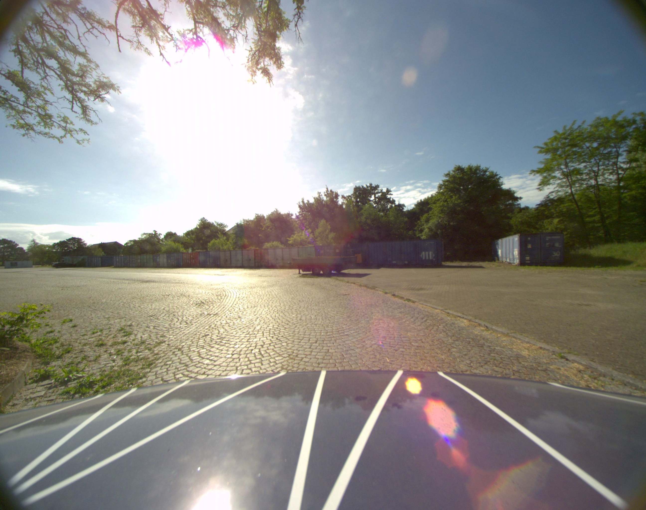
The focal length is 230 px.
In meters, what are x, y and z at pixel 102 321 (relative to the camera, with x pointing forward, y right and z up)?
(6.24, -6.09, -1.77)

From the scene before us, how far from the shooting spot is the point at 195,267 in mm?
36809

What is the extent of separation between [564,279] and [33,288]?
29.6 meters

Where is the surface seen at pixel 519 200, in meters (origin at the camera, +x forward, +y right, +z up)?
(51.81, 44.67, 13.12)

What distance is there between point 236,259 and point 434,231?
29.4m

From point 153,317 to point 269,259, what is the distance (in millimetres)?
23819

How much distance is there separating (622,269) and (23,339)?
77.9 ft

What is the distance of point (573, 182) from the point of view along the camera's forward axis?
1011 inches

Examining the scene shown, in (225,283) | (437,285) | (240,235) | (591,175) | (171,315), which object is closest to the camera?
(171,315)

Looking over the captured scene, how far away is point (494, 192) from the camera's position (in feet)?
101

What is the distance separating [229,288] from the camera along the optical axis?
1232 centimetres

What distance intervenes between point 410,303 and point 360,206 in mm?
49751

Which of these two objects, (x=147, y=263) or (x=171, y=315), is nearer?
(x=171, y=315)

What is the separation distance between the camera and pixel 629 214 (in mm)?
21857

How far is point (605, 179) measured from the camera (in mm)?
27928

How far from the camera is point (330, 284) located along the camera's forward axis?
1255cm

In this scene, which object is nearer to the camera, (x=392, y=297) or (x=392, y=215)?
(x=392, y=297)

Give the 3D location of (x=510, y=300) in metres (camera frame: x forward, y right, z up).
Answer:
(7.18, 5.89, -1.36)

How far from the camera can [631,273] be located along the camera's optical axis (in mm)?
11367

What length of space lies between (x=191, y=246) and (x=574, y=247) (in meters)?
82.9

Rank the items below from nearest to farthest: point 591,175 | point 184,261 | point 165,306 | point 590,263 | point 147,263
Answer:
point 165,306, point 590,263, point 591,175, point 184,261, point 147,263

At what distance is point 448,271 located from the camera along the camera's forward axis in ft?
54.2

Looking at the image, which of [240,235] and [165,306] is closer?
[165,306]
